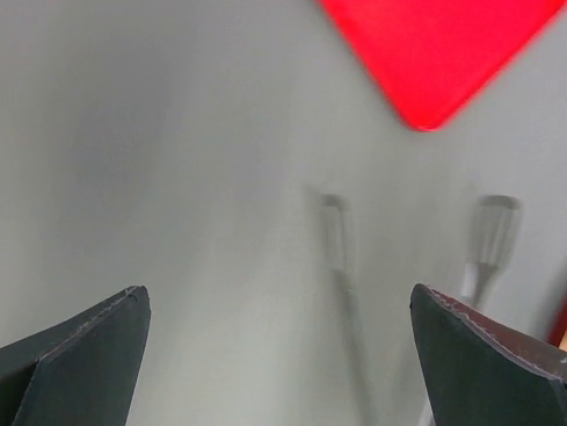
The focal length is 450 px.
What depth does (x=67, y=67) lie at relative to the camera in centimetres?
27.0

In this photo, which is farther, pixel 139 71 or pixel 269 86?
pixel 269 86

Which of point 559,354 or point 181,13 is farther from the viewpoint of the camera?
point 181,13

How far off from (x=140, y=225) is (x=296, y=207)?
0.105m

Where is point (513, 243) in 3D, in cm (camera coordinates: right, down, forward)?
(19.2, 2.5, 37.8)

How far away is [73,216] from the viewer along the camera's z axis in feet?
0.905

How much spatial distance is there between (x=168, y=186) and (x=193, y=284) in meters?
0.067

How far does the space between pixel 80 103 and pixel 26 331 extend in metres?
0.143

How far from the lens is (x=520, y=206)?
0.377 metres

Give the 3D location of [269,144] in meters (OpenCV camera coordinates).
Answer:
(-0.010, -0.046, 0.309)

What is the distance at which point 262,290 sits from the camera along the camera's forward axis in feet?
1.035

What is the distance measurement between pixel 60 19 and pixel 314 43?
15.9cm

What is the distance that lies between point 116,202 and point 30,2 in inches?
4.82

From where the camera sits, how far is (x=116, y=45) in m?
0.277

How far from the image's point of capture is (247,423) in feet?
1.049

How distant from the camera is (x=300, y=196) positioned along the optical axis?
31.9 cm

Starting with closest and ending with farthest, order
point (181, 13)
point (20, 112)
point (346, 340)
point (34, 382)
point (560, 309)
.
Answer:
point (34, 382) → point (20, 112) → point (181, 13) → point (346, 340) → point (560, 309)

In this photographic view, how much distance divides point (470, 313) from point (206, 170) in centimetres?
21.5

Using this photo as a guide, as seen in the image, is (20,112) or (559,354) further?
(20,112)

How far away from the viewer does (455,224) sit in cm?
35.9

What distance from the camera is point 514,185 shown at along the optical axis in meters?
0.374

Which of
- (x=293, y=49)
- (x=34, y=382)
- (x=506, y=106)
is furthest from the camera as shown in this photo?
(x=506, y=106)

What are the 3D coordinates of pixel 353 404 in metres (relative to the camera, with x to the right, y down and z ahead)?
(0.054, 0.149, 0.345)
